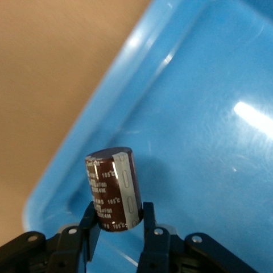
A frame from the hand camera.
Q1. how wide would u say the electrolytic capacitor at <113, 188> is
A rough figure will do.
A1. My estimate is 3cm.

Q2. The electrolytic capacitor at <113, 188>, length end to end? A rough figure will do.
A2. I'd say 5cm.

